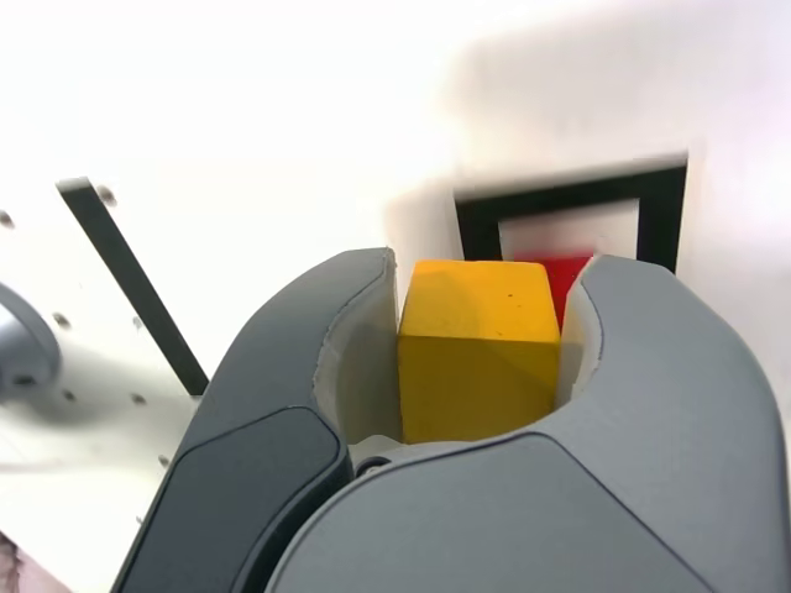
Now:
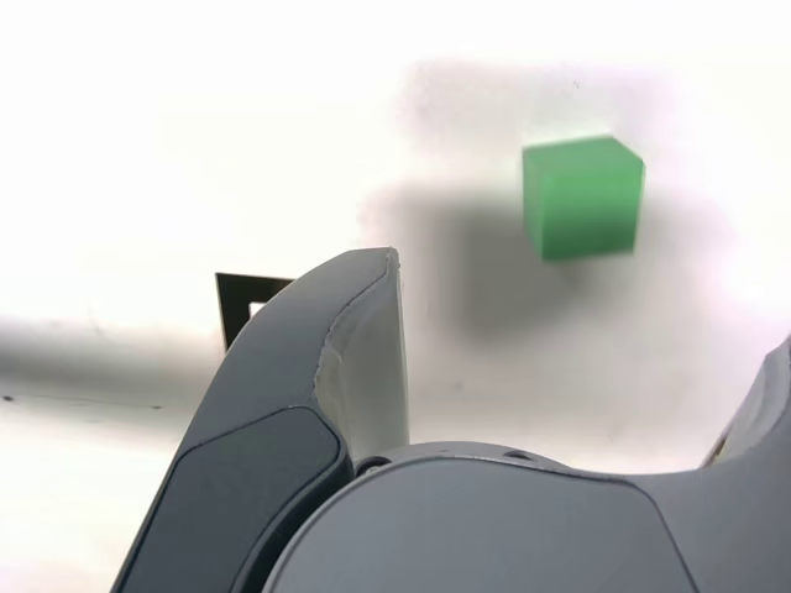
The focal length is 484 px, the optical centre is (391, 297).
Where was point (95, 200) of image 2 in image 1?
[313, 142]
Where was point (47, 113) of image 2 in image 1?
[253, 45]
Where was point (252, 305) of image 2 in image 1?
[501, 224]
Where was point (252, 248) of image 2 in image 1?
[502, 151]
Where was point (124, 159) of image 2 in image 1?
[341, 78]
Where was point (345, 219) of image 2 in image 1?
[625, 73]
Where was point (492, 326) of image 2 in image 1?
out of view
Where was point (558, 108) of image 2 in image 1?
out of view
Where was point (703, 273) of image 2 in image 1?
out of view
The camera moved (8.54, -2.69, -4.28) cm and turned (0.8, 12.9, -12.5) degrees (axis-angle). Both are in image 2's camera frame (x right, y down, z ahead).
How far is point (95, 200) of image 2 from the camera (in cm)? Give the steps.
In image 1: (313, 142)
Lens distortion: small
With the camera's turn undone = (313, 142) rotated by (-0.8, -12.9, 12.5) degrees = (234, 115)
Disparity in x = 234 - 95 = 139 px
Pixels from centre = 234 - 391 = -157 px
Depth = (focal length × move right - pixels from centre × move ahead) / disparity = (484 × 8.54 - (-157) × (-4.28)) / 139 = (4133.36 - 671.96) / 139 = 3461.4 / 139 = 24.9 cm
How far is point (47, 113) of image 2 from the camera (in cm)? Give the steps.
In image 1: (253, 45)
Lens distortion: small
With the camera's turn undone = (253, 45) rotated by (-0.8, -12.9, 12.5) degrees = (192, -5)
Disparity in x = 192 - 47 = 145 px
Pixels from centre = 192 - 391 = -199 px
Depth = (focal length × move right - pixels from centre × move ahead) / disparity = (484 × 8.54 - (-199) × (-4.28)) / 145 = (4133.36 - 851.72) / 145 = 3281.64 / 145 = 22.6 cm
